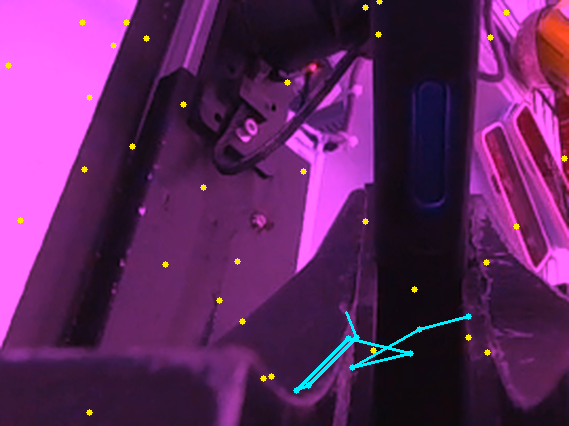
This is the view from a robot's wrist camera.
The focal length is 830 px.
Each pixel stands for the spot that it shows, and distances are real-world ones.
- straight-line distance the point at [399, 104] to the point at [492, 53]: 867 millimeters
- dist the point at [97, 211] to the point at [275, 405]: 389 millimeters
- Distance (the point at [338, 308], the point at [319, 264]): 16 millimeters
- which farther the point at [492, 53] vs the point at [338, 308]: the point at [492, 53]
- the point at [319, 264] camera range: 108 millimeters
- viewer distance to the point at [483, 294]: 94 millimeters
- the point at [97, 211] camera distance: 424 millimeters
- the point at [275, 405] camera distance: 45 millimeters
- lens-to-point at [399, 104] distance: 92 millimeters
